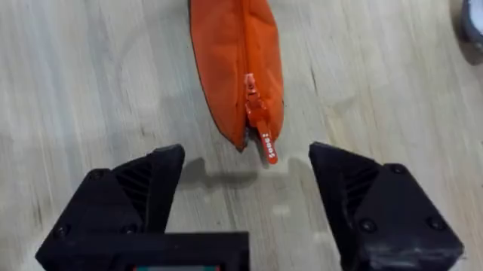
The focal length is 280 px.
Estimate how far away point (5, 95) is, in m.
0.305
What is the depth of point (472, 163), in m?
0.343
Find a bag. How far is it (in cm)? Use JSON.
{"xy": [234, 26], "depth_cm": 24.2}
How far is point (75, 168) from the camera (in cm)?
30.5
